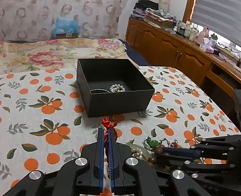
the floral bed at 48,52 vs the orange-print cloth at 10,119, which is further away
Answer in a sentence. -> Of the floral bed at 48,52 and the orange-print cloth at 10,119, the more distant from the viewpoint is the floral bed.
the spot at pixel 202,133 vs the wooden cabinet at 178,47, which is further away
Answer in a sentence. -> Of the spot at pixel 202,133 and the wooden cabinet at 178,47, the more distant from the viewpoint is the wooden cabinet at 178,47.
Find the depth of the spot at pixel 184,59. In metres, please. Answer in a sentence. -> From the viewpoint of this photo, the spot at pixel 184,59 is 1.435m away.
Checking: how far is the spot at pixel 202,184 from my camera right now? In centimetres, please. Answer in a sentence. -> From the viewpoint of this photo, the spot at pixel 202,184 is 11.9cm away.
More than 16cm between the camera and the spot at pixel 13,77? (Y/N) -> Y
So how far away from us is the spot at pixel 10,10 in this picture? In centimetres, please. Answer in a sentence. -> The camera is separated from the spot at pixel 10,10 by 125.7cm.
